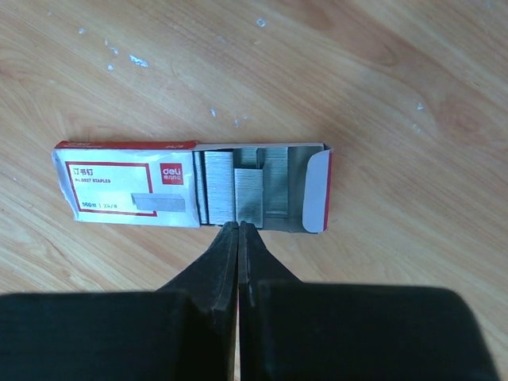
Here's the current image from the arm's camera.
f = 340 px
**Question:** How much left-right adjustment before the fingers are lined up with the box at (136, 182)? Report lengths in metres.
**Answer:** 0.040 metres to the left

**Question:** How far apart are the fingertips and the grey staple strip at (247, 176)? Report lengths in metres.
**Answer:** 0.025 metres

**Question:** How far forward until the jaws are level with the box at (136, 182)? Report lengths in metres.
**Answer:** 0.019 metres

